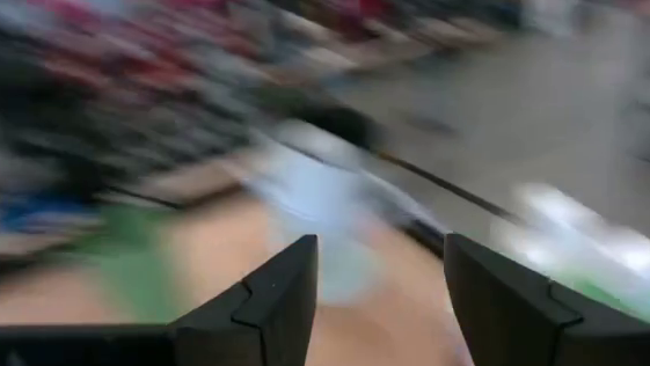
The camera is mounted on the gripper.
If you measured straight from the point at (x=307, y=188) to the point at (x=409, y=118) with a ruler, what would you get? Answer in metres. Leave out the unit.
2.81
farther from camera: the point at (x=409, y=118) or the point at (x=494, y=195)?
point at (x=409, y=118)
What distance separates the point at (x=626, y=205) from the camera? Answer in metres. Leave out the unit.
1.64
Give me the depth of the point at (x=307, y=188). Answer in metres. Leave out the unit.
0.34
